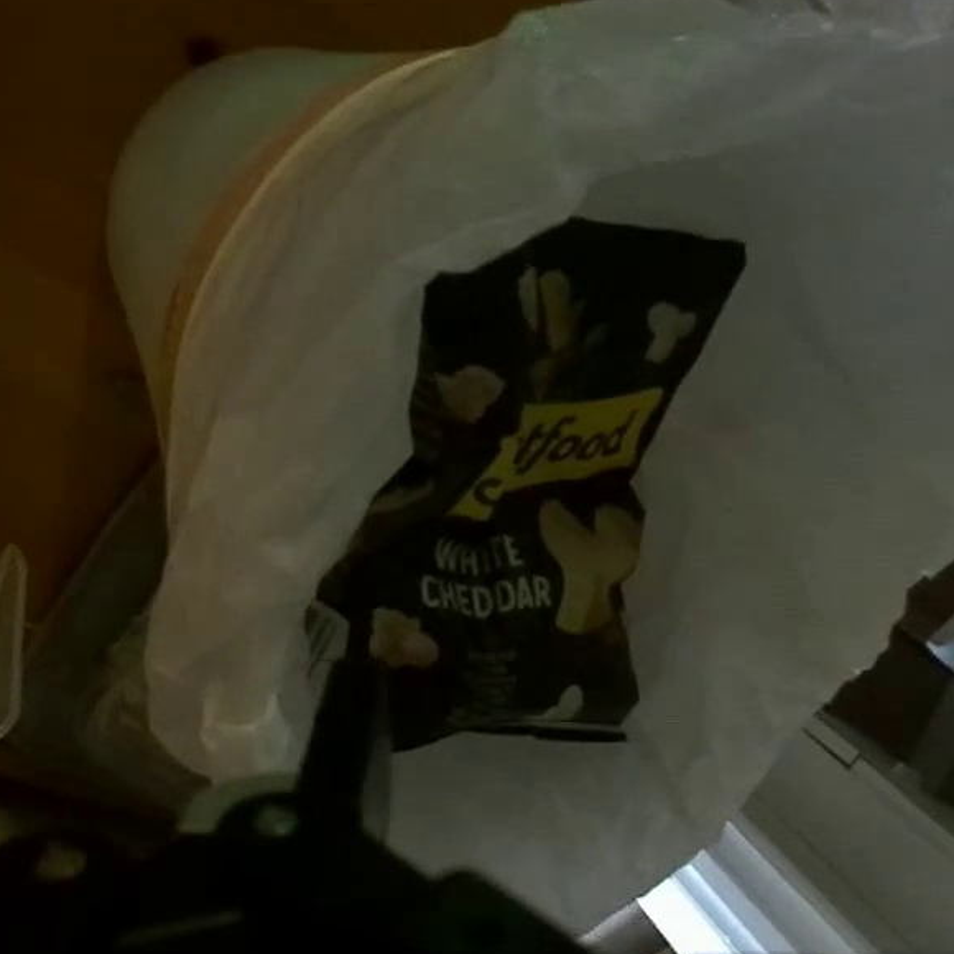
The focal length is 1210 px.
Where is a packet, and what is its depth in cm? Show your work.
Pixel: (523, 512)
Endpoints: (456, 732), (582, 220)
Apparent size = √((582 − 456)² + (732 − 220)²) = 527 px
True size ≈ 15.8 cm
Depth = focal length × true size / apparent size = 1210 × 15.8 / 527 = 36.3 cm
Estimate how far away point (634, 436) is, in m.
0.358
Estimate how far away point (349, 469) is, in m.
0.255
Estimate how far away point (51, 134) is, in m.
0.484
